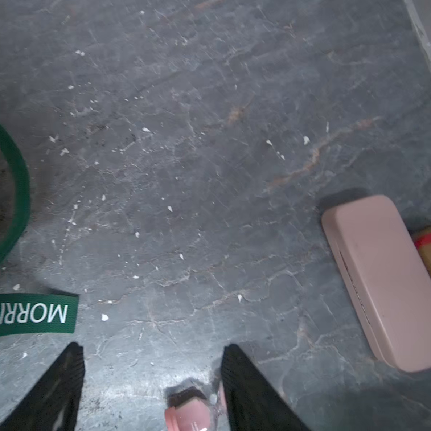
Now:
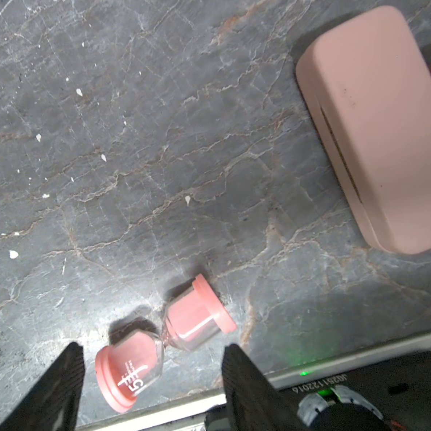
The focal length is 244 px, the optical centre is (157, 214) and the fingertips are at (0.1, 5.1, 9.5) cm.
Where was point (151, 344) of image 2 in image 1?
[207, 411]
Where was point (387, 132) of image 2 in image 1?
[386, 278]
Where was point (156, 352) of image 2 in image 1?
[211, 418]
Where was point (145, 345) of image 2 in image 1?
[203, 411]
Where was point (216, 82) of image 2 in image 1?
[265, 217]
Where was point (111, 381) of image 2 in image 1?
out of view
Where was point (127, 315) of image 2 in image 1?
[184, 383]
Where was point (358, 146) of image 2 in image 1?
[366, 284]
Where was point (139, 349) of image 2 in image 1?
[199, 414]
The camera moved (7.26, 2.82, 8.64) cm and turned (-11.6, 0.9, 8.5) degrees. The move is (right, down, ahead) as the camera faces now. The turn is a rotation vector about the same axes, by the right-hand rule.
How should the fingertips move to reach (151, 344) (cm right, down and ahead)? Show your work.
Match in image 1: (207, 411)
Lens distortion: small
Without the rotation = (207, 411) rotated by (11.6, -0.9, -8.5) degrees = (219, 332)
Disparity in x = 219 - 151 = 68 px
Pixels from centre = 219 - 157 = 62 px
Depth = (focal length * move right - pixels from centre * move ahead) / disparity = (244 * 7.26 - 62 * 8.64) / 68 = (1771.44 - 535.68) / 68 = 1235.76 / 68 = 18.2 cm
Right of the camera ~ -0.4 cm
Down from the camera ~ 9.0 cm
From the fingertips = (right, down, depth) - fingertips = (-0.4, 9.0, 18.2) - (0.1, 5.1, 9.5) = (-0.5, 3.9, 8.7) cm
Would closing now pinch that exact spot? no
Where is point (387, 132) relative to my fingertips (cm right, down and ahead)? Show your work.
Match in image 1: (386, 278)
Lens distortion: small, but non-square pixels can throw off triangulation
Depth by eye ~ 17.3 cm
Right of the camera ~ 16.3 cm
Down from the camera ~ -5.4 cm
From the fingertips = (right, down, depth) - fingertips = (16.3, -5.4, 17.3) - (0.1, 5.1, 9.5) = (16.2, -10.5, 7.8) cm
Would closing now pinch that exact spot? no
